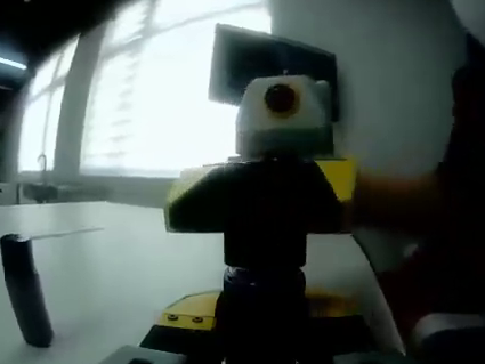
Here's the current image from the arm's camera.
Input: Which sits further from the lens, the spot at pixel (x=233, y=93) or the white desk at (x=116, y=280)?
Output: spot at pixel (x=233, y=93)
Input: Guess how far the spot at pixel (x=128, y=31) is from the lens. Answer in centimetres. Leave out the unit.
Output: 168.9
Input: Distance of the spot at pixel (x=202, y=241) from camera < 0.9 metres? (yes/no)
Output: Yes
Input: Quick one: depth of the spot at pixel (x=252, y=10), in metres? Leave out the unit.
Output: 1.284
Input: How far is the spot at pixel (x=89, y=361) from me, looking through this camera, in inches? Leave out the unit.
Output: 4.3
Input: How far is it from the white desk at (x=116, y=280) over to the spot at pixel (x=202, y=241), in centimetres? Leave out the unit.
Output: 24.6
